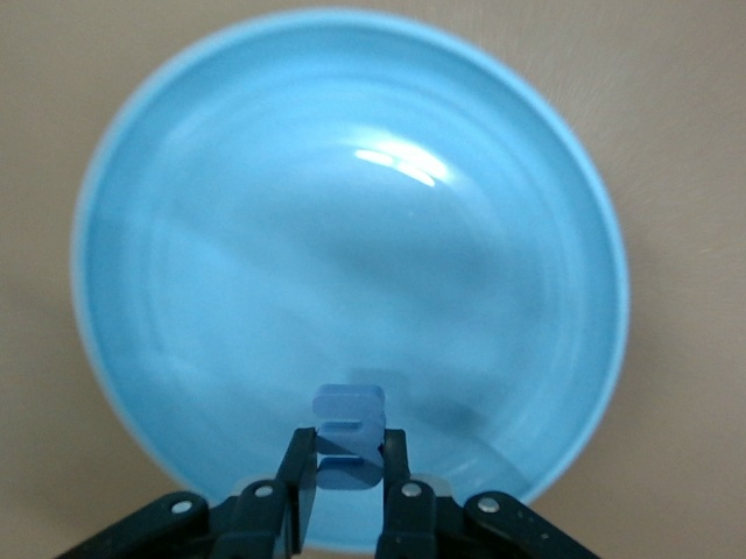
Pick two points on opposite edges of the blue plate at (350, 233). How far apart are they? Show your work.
Physical span ≈ 19.4 cm
Opposite edges: (72, 256), (625, 256)
Span in the image = 625 - 72 = 553 px
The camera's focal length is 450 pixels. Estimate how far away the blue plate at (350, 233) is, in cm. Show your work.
Distance from the camera = focal length · physical span / span in the image = 450 · 19.4 / 553 = 15.8 cm
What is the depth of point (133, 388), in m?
0.19
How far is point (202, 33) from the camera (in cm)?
16.4
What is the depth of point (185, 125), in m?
0.16
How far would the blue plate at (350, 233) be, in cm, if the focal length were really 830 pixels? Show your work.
Distance from the camera = focal length · physical span / span in the image = 830 · 19.4 / 553 = 29.1 cm
